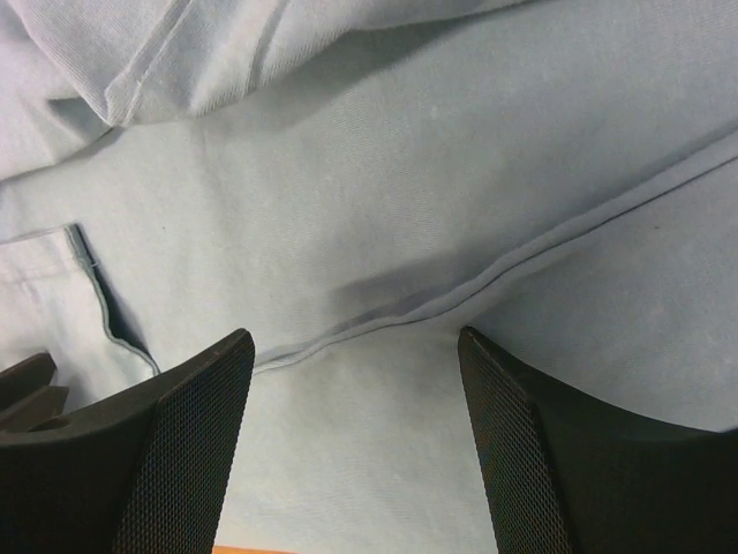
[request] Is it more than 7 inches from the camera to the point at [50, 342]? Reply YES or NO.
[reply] YES
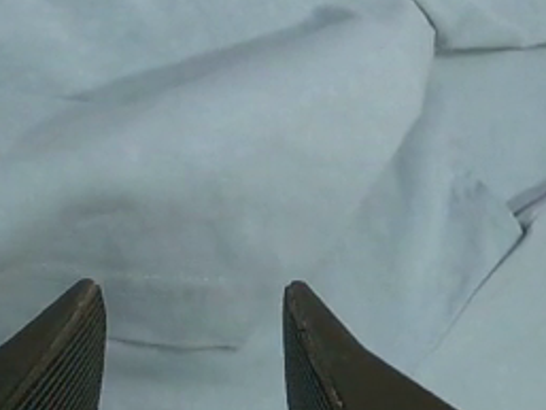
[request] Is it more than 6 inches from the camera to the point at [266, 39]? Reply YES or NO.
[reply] YES
